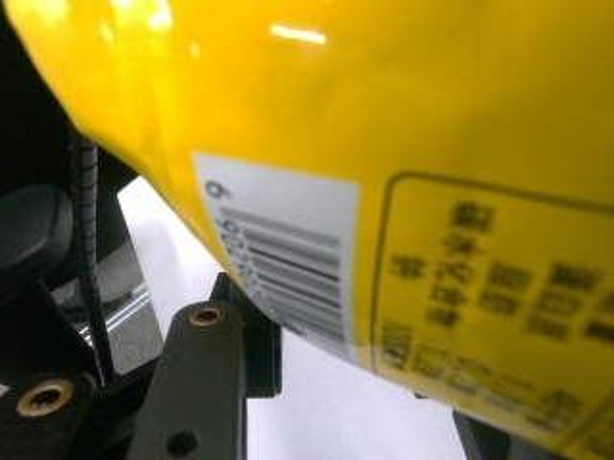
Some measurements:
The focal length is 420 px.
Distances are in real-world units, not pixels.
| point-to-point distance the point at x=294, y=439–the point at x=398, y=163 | 192 mm |
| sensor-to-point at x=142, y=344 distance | 1199 mm |
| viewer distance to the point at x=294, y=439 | 203 mm |
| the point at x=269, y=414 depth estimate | 216 mm |
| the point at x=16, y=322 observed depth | 290 mm |
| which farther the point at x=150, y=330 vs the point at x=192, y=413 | the point at x=150, y=330 |
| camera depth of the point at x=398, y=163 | 47 mm |
